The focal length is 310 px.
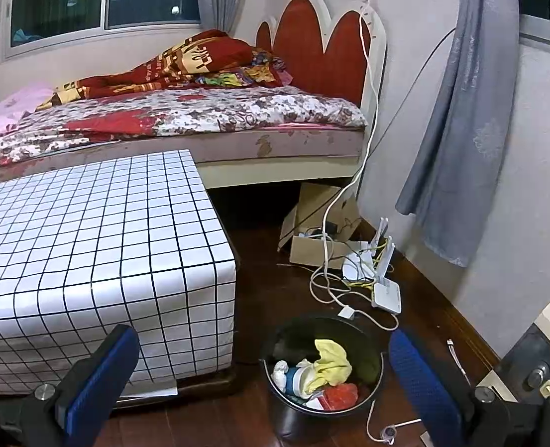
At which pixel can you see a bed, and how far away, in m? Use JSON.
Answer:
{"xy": [171, 119], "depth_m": 0.872}

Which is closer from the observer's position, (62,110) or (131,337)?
(131,337)

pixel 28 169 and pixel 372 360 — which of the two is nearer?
pixel 372 360

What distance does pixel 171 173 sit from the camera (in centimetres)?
69.3

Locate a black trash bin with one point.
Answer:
[323, 408]

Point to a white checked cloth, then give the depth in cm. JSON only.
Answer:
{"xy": [71, 244], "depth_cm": 43.5}

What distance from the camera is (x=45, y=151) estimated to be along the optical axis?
2.337 ft

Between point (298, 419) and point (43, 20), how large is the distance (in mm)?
2745

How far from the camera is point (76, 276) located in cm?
37.4

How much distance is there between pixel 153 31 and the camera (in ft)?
5.90

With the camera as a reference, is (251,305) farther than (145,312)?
Yes

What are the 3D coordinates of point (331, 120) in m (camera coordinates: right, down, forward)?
(0.209, -0.379, 1.067)

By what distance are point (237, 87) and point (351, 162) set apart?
30.36 inches

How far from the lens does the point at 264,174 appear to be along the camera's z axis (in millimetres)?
1081

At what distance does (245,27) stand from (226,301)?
2.25 meters

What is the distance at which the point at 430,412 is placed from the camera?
7.1 centimetres

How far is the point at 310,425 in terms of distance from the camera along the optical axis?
1.995 ft

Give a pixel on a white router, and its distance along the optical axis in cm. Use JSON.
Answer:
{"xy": [385, 291], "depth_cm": 98.2}

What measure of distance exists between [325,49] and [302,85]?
0.28 metres

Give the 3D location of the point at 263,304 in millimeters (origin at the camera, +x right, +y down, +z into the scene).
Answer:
(-37, 257, 946)

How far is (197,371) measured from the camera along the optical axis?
0.55 m
